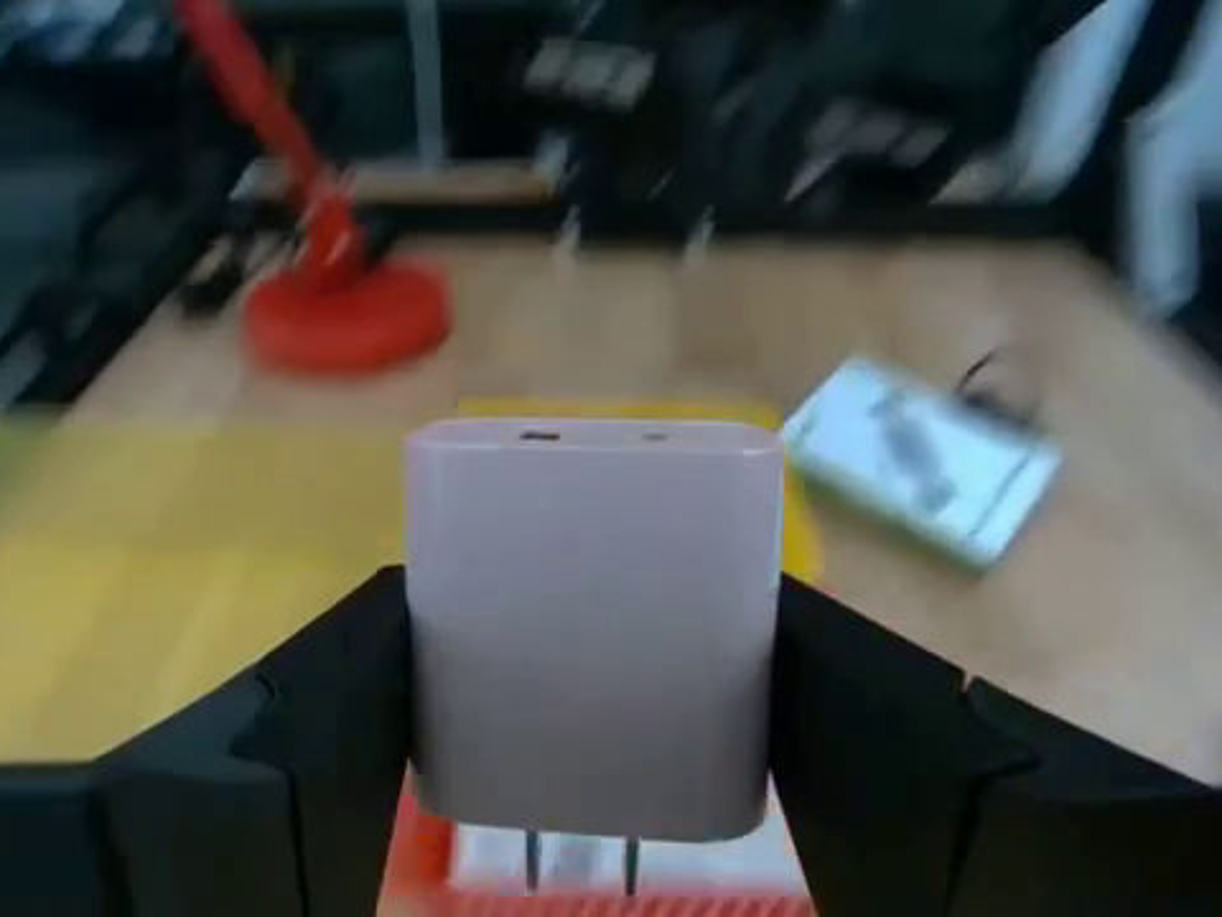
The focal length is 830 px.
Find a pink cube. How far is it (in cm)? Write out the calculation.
Pixel: (594, 625)
Edges: (412, 624), (773, 632)
Span in the image = sqrt((773 - 412)^2 + (632 - 624)^2) = 361 px
Real span ≈ 3.8 cm
Depth = focal length * real span / span in the image = 830 * 3.8 / 361 = 8.7 cm
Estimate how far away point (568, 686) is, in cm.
8.4
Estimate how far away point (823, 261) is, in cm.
66.0
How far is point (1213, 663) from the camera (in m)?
0.334
